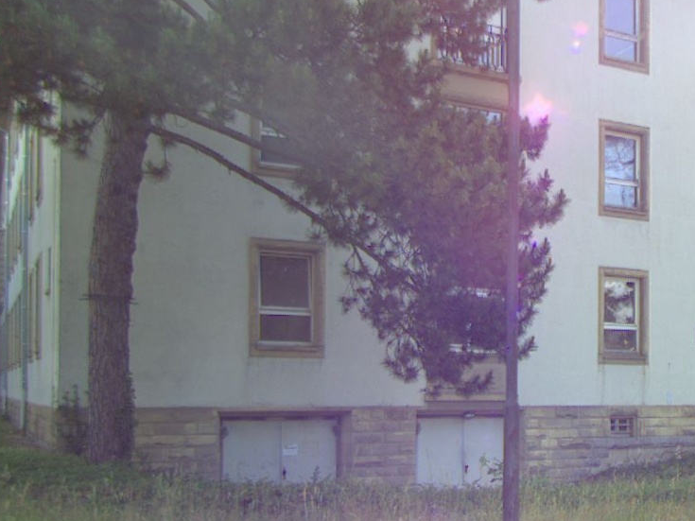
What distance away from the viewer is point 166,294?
18.4 m

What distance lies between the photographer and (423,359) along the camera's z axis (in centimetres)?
1189

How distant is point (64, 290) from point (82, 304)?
3774 millimetres

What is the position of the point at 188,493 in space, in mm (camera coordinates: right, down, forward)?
(-1547, 2218, 9377)

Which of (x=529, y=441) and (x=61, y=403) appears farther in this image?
(x=529, y=441)

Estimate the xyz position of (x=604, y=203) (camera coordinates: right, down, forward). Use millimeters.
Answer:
(6230, -1353, 22206)

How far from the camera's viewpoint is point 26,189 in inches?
984

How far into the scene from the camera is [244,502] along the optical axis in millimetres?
9436

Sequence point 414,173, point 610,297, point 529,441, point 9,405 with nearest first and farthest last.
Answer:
point 414,173 < point 529,441 < point 610,297 < point 9,405

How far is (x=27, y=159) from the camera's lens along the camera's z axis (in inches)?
985

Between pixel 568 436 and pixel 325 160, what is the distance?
1269cm

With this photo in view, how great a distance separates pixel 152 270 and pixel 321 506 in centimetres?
1029

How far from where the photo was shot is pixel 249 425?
19041 millimetres

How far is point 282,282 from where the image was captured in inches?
899

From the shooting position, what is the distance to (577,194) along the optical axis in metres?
21.9

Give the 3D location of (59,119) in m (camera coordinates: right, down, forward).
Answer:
(-2.51, -1.17, 9.03)

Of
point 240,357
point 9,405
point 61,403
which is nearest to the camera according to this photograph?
point 61,403

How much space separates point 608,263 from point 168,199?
33.6 feet

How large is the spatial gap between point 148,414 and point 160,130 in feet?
31.7

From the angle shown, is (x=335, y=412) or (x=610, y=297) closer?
(x=335, y=412)

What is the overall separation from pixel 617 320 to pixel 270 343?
344 inches

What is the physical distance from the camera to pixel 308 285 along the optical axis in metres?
19.5

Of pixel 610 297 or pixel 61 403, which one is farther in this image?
pixel 610 297
